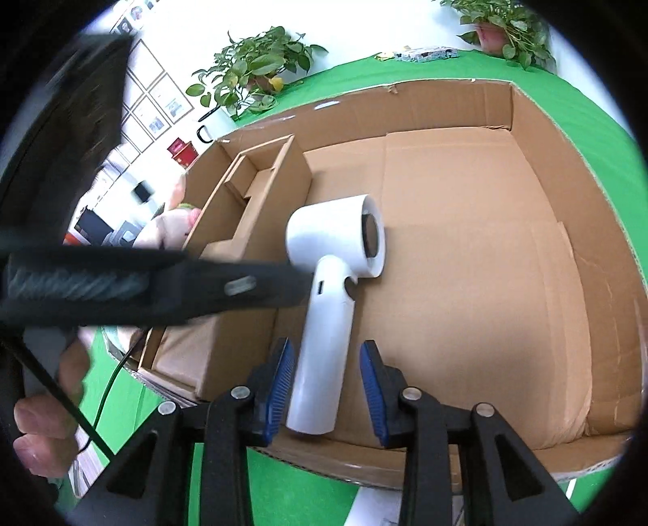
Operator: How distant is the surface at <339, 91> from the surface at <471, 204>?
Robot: Approximately 52.3 cm.
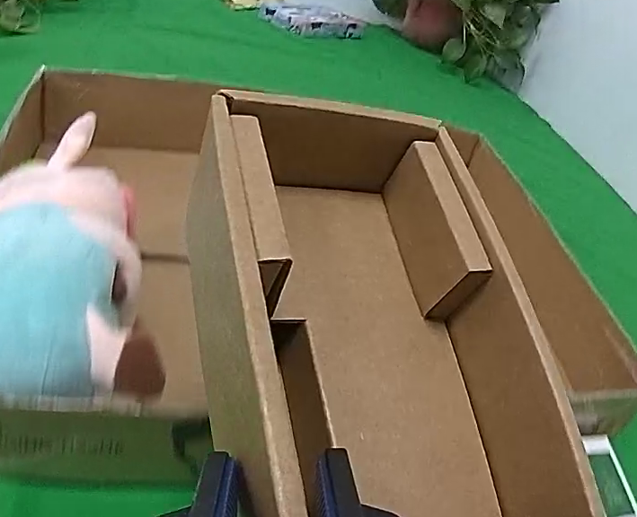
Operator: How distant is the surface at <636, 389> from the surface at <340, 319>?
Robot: Approximately 26.6 cm.
